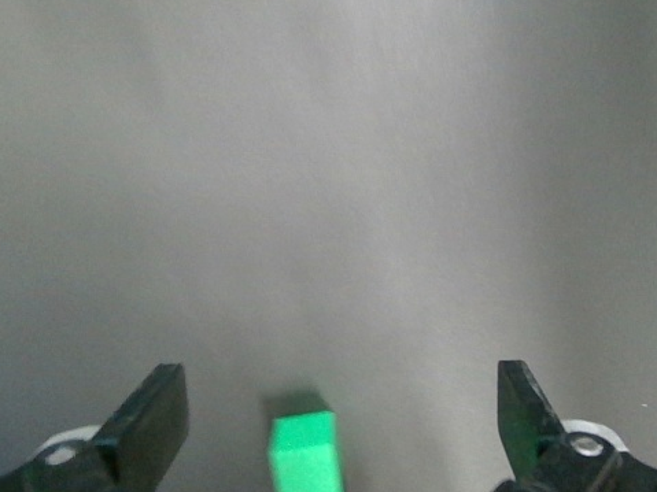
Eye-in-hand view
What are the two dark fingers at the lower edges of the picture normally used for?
They are normally used to grasp and hold objects between them.
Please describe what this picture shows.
The picture shows a bright green block on a plain grey surface, positioned between the two dark fingers of a gripper.
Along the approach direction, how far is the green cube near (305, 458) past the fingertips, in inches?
It's 5.0 inches.
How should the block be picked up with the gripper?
Center it between the fingers, then close gently.
